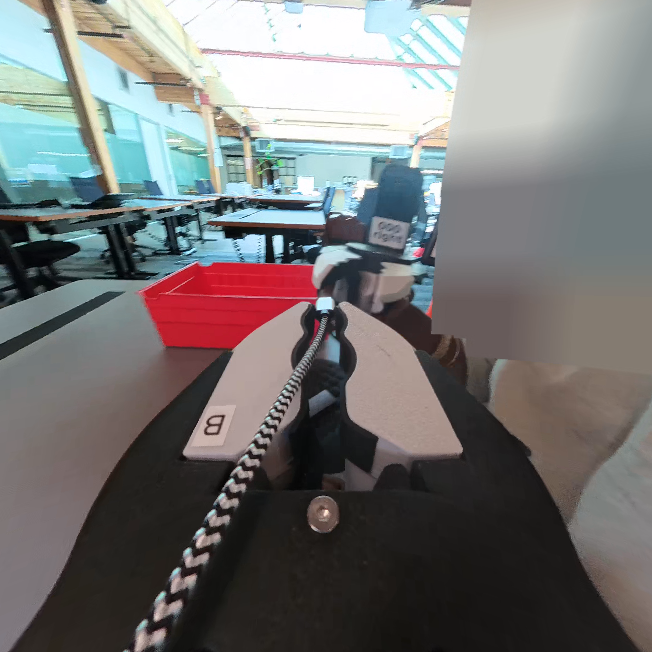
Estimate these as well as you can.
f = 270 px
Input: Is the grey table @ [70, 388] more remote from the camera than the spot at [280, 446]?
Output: yes
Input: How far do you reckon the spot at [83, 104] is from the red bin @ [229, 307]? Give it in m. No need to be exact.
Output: 4.9 m
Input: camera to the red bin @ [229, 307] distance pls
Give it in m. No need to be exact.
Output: 0.4 m
